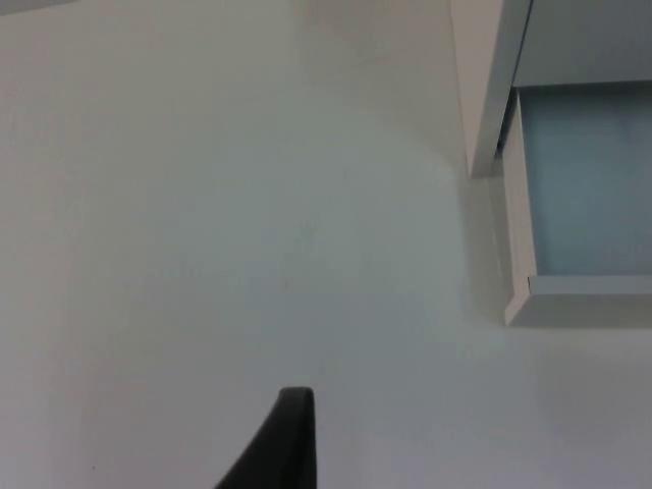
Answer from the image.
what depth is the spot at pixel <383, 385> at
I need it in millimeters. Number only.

422

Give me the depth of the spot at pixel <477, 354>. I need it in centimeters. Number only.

42.6

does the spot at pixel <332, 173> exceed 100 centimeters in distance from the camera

No

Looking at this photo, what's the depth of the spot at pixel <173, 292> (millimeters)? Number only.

470

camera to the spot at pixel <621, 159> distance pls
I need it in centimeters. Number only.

46.1

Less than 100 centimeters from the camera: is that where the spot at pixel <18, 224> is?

Yes

